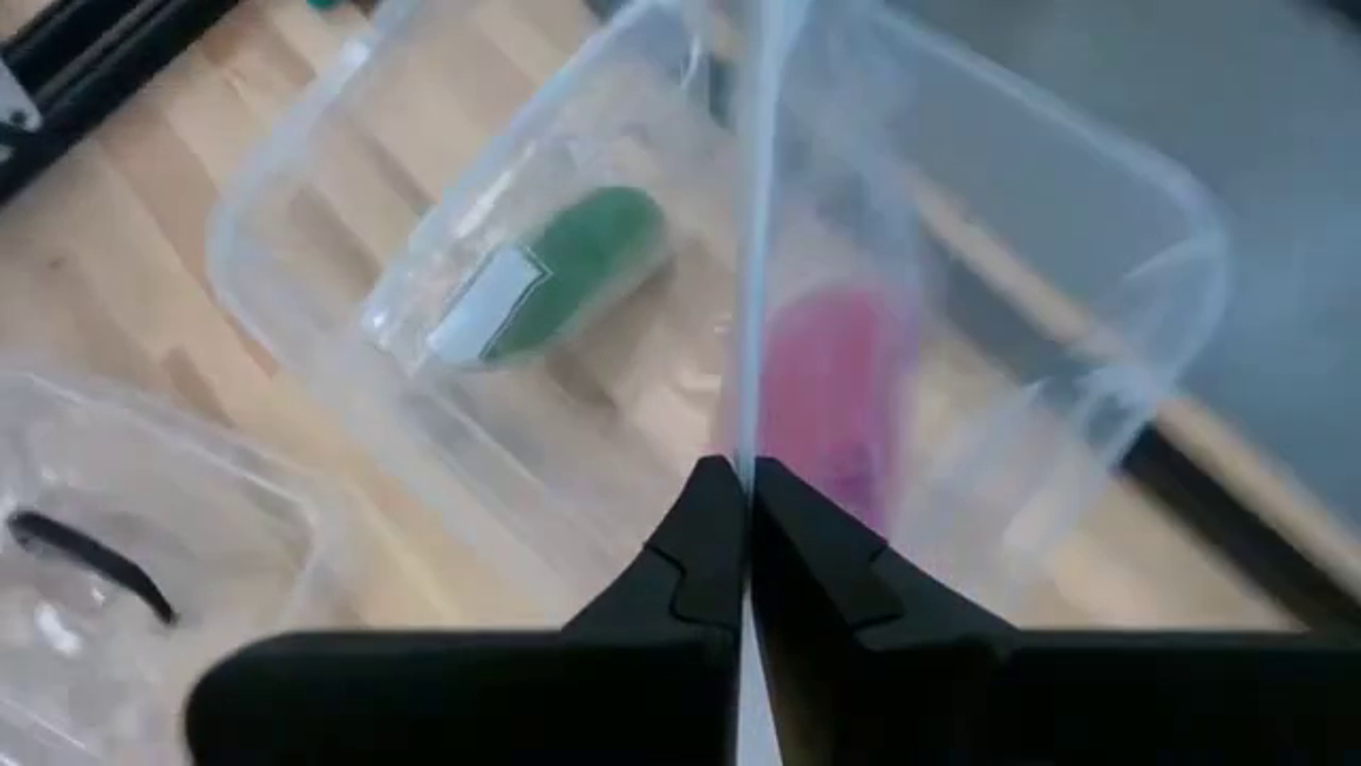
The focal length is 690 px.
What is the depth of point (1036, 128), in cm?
34.2
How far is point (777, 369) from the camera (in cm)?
33.3
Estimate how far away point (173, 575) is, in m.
0.352
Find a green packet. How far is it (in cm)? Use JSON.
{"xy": [564, 264], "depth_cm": 35.6}
